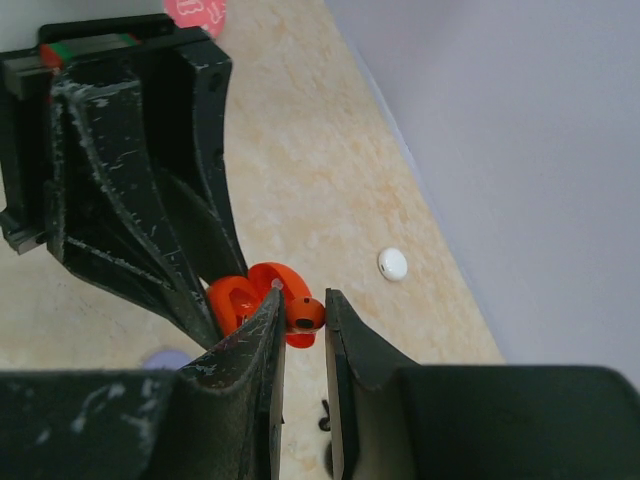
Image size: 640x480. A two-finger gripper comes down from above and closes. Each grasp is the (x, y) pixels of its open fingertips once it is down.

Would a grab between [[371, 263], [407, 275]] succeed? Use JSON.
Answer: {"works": true}

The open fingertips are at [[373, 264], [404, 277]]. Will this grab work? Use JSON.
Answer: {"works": true}

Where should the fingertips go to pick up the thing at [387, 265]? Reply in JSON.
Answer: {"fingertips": [[379, 244], [399, 287]]}

